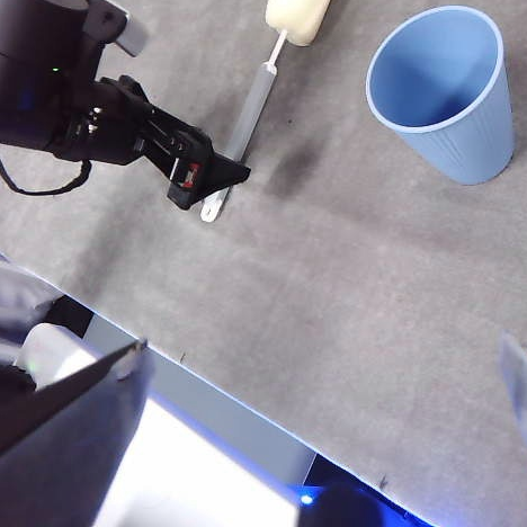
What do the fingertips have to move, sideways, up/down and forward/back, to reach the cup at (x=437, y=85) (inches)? 3.0in right, 2.1in up, 10.6in forward
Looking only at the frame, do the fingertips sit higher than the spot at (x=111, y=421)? yes
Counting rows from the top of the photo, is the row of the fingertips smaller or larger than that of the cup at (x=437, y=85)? larger
